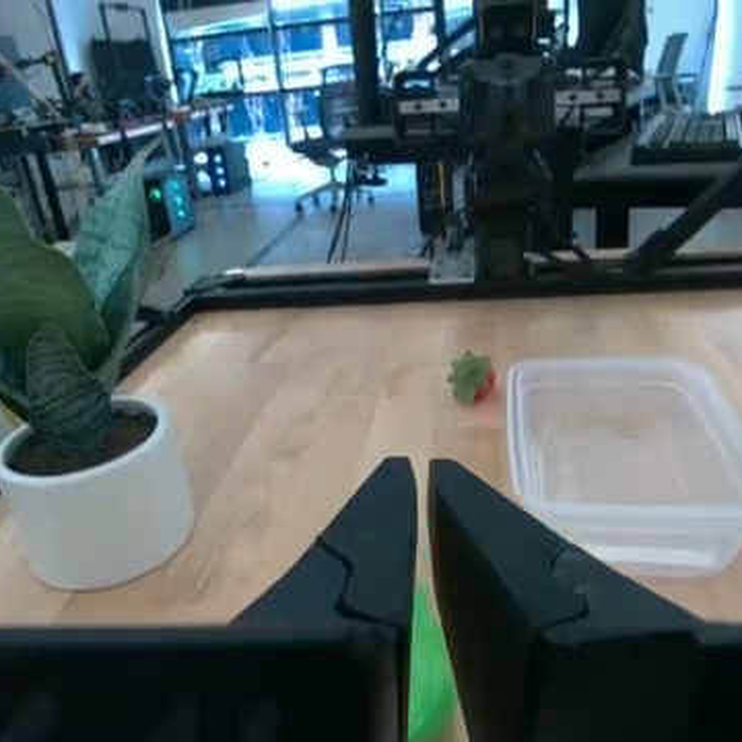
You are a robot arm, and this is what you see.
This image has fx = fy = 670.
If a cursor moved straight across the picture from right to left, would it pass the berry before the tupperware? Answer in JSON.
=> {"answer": "no"}
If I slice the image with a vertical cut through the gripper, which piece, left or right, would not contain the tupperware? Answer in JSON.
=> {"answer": "left"}
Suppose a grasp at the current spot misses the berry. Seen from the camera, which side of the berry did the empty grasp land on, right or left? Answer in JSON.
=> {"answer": "left"}
